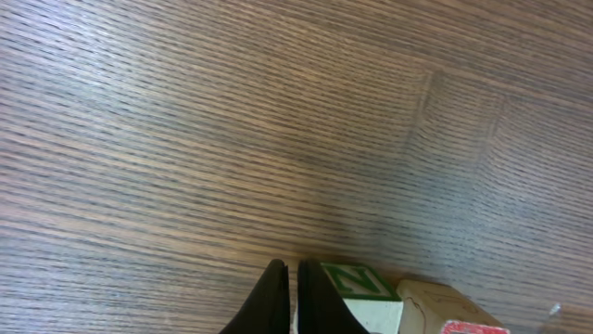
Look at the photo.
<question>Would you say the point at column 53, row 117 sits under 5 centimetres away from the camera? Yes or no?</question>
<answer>No.</answer>
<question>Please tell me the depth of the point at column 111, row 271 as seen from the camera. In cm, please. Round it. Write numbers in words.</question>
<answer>Eleven centimetres.</answer>
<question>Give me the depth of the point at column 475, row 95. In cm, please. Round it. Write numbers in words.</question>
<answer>Thirteen centimetres.</answer>
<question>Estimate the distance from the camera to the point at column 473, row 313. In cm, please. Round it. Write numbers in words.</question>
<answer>Eleven centimetres.</answer>
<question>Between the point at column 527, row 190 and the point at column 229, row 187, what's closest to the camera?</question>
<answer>The point at column 229, row 187.</answer>
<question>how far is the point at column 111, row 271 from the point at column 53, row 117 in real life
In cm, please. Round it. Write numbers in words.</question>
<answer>Six centimetres.</answer>
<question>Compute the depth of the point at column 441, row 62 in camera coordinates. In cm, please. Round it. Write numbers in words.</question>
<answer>Thirteen centimetres.</answer>
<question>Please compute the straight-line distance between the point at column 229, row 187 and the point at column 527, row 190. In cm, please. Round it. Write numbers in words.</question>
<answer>Fourteen centimetres.</answer>
